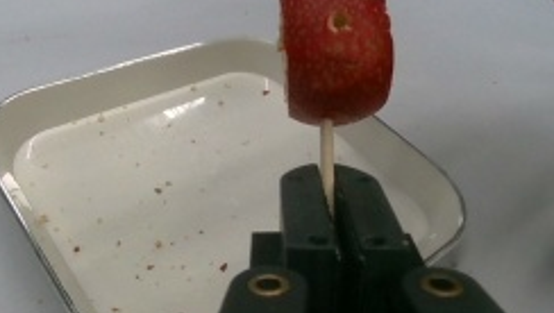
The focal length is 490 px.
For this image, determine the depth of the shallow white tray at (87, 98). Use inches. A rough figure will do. 8 in.
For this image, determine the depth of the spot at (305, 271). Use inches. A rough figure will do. 3 in.
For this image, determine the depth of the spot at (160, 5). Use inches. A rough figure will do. 12 in.
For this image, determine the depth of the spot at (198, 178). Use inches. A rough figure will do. 8 in.
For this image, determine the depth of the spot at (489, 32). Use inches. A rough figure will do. 14 in.
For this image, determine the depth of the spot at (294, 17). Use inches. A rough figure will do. 4 in.
